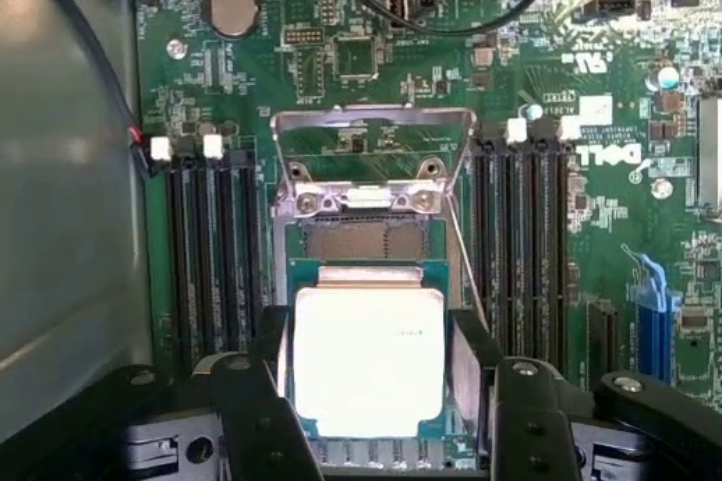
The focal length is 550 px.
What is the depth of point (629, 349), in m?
0.227
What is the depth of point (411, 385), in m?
0.138
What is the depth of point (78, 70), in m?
0.182
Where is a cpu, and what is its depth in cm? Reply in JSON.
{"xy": [370, 349], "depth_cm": 13.9}
